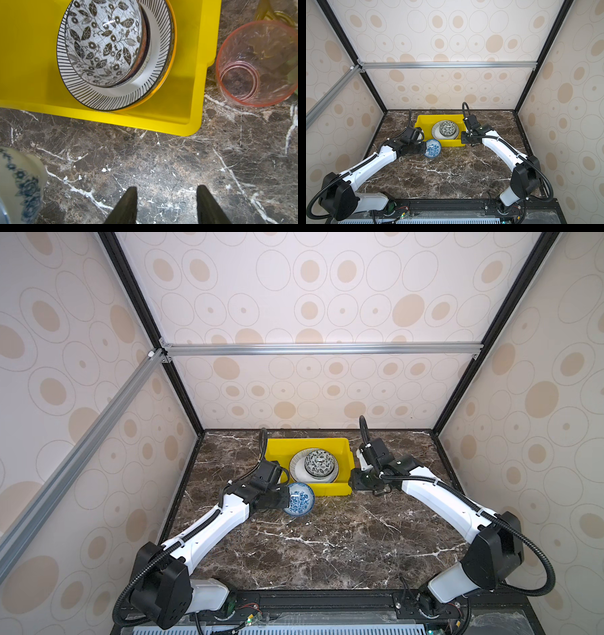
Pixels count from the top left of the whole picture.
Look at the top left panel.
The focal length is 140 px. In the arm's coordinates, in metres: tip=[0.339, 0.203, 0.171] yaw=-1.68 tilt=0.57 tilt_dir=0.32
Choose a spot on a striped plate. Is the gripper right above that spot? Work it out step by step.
Striped plate: at (105, 100)
Going straight down, the gripper lands at: (188, 147)
Gap right in the image ~ -0.128 m
Gap up in the image ~ 0.076 m
Image right, in the arm's axes = (cos(yaw), sin(yaw)) = (cos(-1.68), sin(-1.68)) = (-0.109, -0.994)
Image up, in the arm's axes = (-sin(yaw), cos(yaw)) = (0.994, -0.109)
Move = gap right * image right + gap up * image up = -0.128 * (-0.109, -0.994) + 0.076 * (0.994, -0.109) = (0.089, 0.119) m
New position = tip + move = (0.339, 0.203) + (0.089, 0.119) = (0.428, 0.322) m
Distance to move = sqrt(0.089**2 + 0.119**2) = 0.149 m
Lined up (within 0.02 m)? 0.149 >= 0.02, so no
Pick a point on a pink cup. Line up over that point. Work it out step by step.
Pink cup: at (259, 63)
Going straight down, the gripper lands at: (188, 147)
Gap right in the image ~ 0.110 m
Gap up in the image ~ 0.126 m
Image right, in the arm's axes = (cos(yaw), sin(yaw)) = (cos(-1.68), sin(-1.68)) = (-0.109, -0.994)
Image up, in the arm's axes = (-sin(yaw), cos(yaw)) = (0.994, -0.109)
Move = gap right * image right + gap up * image up = 0.110 * (-0.109, -0.994) + 0.126 * (0.994, -0.109) = (0.113, -0.123) m
New position = tip + move = (0.339, 0.203) + (0.113, -0.123) = (0.452, 0.080) m
Distance to move = sqrt(0.113**2 + (-0.123)**2) = 0.167 m
Lined up already (within 0.02 m)? 0.167 >= 0.02, so no
